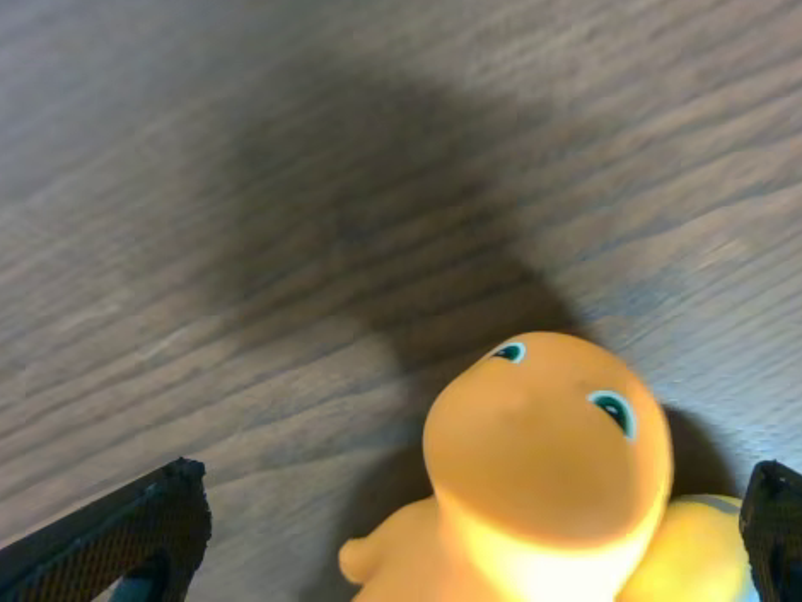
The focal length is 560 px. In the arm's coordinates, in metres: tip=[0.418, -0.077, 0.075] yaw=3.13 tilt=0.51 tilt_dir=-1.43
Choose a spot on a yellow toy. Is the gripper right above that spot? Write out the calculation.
Yellow toy: pixel (533, 531)
Going straight down, the gripper lands at: (473, 450)
Gap right in the picture ≈ 0.013 m
Gap up in the picture ≈ -0.016 m
Picture right, in the arm's axes = (cos(yaw), sin(yaw)) = (cos(3.13), sin(3.13)) = (-1.000, 0.012)
Picture up, in the arm's axes = (-sin(yaw), cos(yaw)) = (-0.012, -1.000)
Move = gap right × picture right + gap up × picture up = 0.013 × (-1.000, 0.012) + (-0.016) × (-0.012, -1.000) = (-0.013, 0.016) m
Target = tip + move = (0.418, -0.077) + (-0.013, 0.016) = (0.405, -0.061) m
Length of the move = √((-0.013)² + 0.016²) = 0.021 m
Lined up (within 0.02 m)? 0.021 ≥ 0.02, so no
